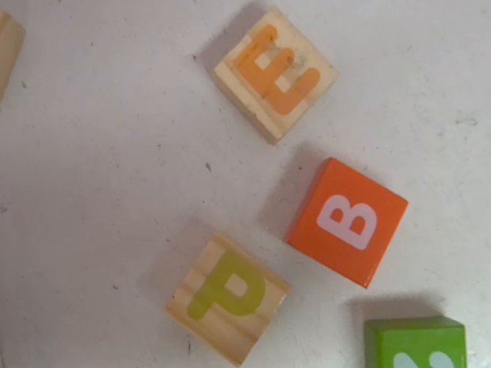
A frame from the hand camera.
> If the image were rotated 180 degrees, which side would the orange cube near (351, 214) be on, left or right?
Left
> Would lifting the orange cube near (351, 214) straight up in the picture leave it on the left side of the image?
No
> Discarding the one that sits lower in the picture, which of the block near (228, 297) or the orange cube near (351, 214) is kept?
The orange cube
